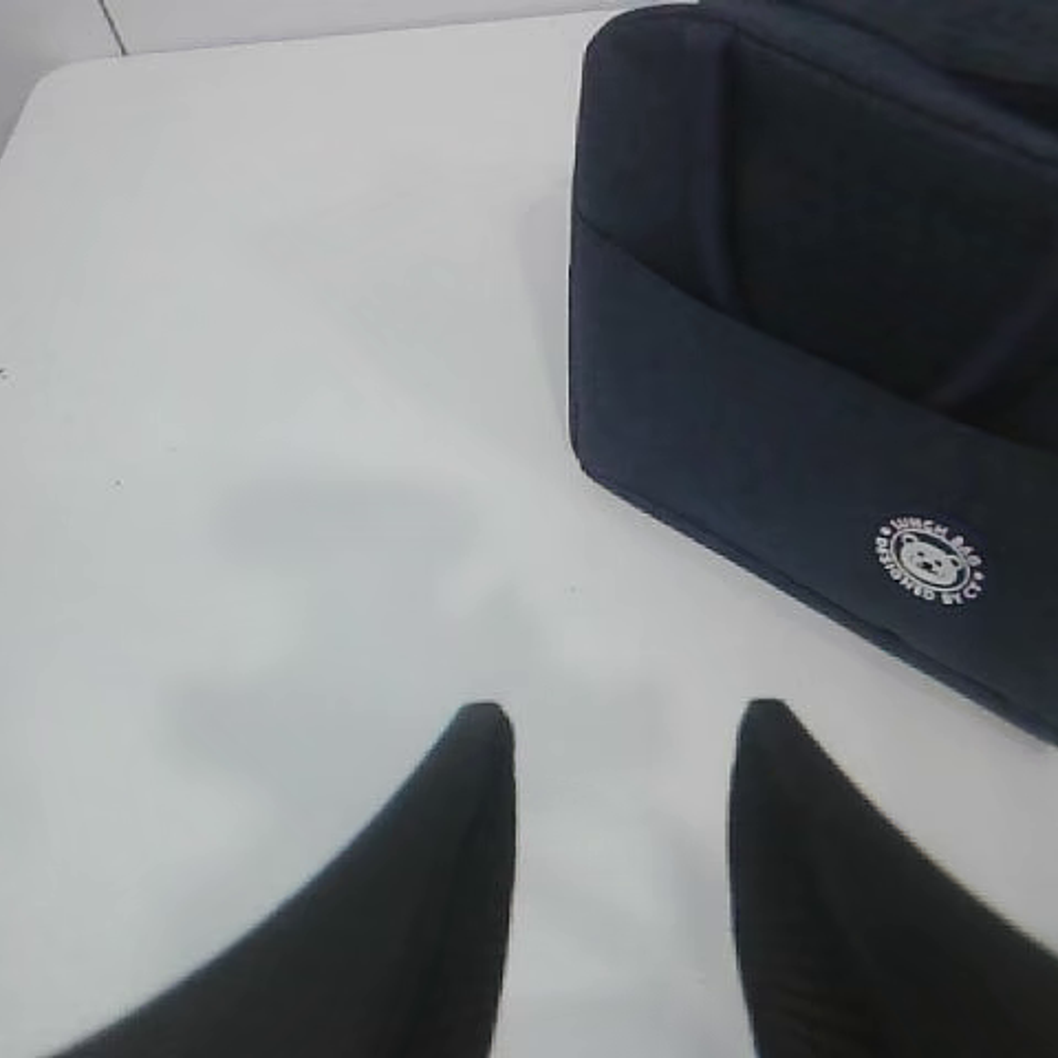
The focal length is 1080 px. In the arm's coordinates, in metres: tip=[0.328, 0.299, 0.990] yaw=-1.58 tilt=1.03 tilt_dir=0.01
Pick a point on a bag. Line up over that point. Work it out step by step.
Bag: at (933, 287)
Where the gripper would land: below the picture
Offset right in the picture ≈ 0.077 m
Offset up in the picture ≈ 0.159 m
Picture right, in the arm's axes = (cos(yaw), sin(yaw)) = (cos(-1.58), sin(-1.58)) = (-0.009, -1.000)
Picture up, in the arm's axes = (-sin(yaw), cos(yaw)) = (1.000, -0.009)
Move = offset right × picture right + offset up × picture up = 0.077 × (-0.009, -1.000) + 0.159 × (1.000, -0.009) = (0.158, -0.078) m
New position = tip + move = (0.328, 0.299) + (0.158, -0.078) = (0.486, 0.221) m
Length of the move = √(0.158² + (-0.078)²) = 0.176 m
Lined up to begin with (within 0.02 m)? 0.176 ≥ 0.02, so no
